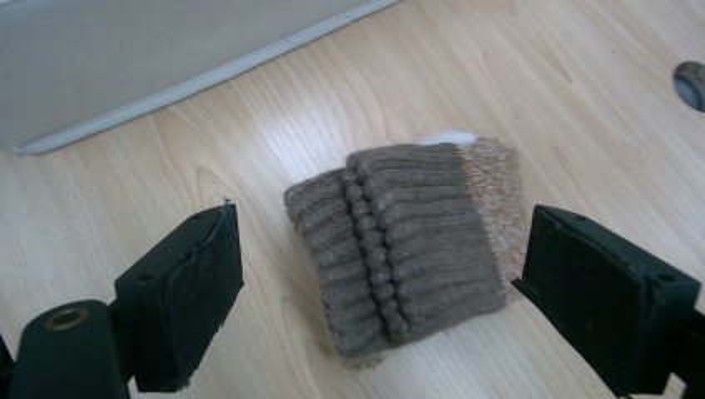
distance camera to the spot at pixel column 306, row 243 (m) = 0.15
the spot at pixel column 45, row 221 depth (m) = 0.21
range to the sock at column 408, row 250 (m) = 0.15
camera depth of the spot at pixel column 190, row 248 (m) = 0.07
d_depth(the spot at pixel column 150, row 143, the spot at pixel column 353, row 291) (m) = 0.08
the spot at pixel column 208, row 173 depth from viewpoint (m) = 0.23
